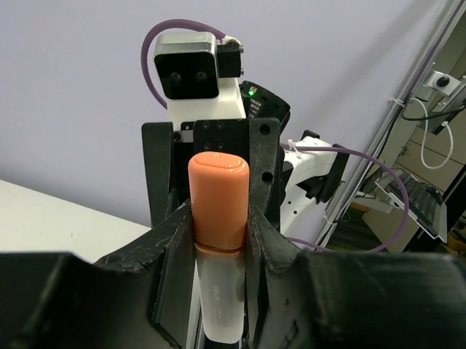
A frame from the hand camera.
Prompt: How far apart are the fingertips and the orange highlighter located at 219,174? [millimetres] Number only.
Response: 48

